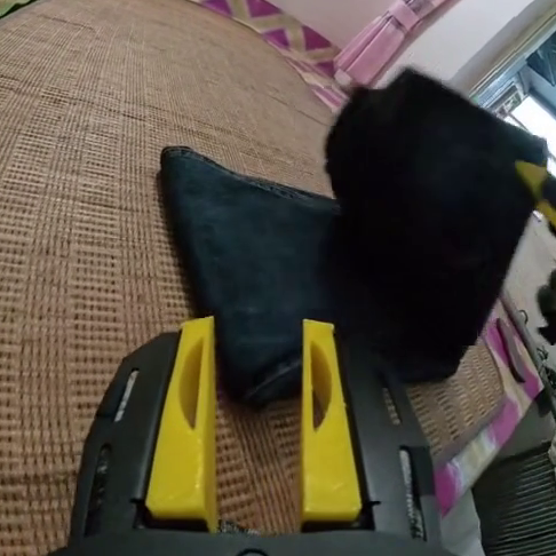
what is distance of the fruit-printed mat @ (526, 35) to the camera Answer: This photo doesn't show any fruit-printed mat.
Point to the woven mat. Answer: (30, 217)
